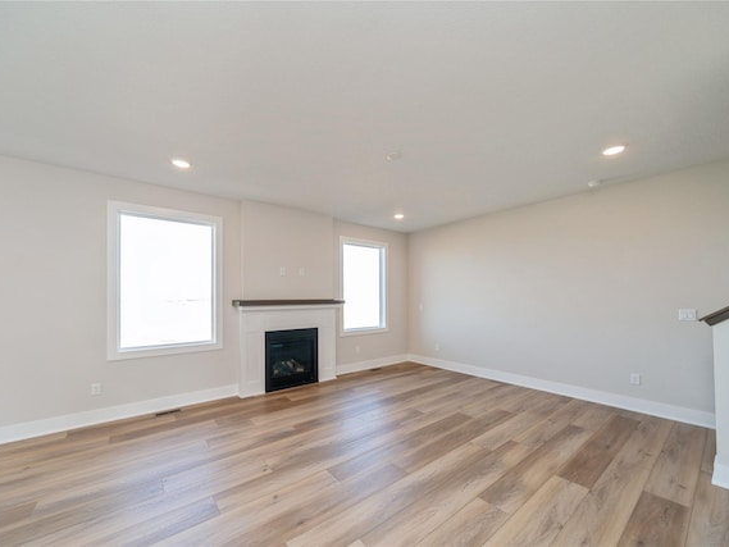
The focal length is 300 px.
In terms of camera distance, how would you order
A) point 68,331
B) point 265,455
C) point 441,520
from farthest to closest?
1. point 68,331
2. point 265,455
3. point 441,520

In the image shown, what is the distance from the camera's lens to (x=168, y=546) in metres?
1.58

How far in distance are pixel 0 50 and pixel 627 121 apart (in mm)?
3922

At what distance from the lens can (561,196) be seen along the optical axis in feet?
13.1

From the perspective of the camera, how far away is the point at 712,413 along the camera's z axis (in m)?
2.96

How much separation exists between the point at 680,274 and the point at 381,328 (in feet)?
13.3

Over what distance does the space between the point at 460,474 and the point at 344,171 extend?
285cm

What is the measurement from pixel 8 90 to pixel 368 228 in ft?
14.5

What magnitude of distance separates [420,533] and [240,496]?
116 cm

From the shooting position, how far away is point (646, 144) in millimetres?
2630

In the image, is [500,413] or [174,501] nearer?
[174,501]

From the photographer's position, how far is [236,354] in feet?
13.2

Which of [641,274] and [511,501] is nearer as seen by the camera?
[511,501]

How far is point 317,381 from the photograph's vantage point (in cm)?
456

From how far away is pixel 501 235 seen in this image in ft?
15.3

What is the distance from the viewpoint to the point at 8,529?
1.70 m

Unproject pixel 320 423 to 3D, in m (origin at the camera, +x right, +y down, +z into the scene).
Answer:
(-0.45, 1.53, 3.08)

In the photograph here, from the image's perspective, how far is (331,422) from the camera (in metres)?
3.12

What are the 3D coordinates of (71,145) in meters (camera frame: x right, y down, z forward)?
(-2.51, -1.09, 2.57)

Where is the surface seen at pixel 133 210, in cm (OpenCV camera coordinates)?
(-259, -70, 338)

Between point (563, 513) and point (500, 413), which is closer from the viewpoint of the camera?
point (563, 513)

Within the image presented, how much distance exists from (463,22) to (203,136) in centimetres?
205

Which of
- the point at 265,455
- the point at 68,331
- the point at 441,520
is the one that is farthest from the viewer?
the point at 68,331
